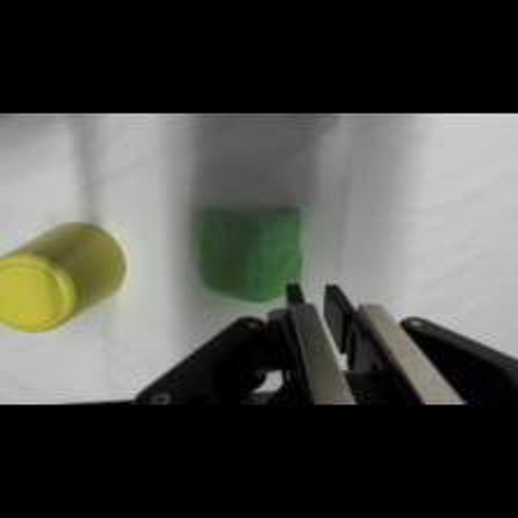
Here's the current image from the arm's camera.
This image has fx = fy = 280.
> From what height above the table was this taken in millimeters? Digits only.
274
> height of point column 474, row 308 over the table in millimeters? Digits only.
0
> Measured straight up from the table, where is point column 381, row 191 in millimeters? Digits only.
0
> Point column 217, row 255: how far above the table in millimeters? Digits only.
27
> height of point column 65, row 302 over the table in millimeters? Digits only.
78
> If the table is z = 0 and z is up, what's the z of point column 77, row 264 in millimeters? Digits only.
58
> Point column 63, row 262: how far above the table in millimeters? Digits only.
68
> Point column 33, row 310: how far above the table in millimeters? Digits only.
78
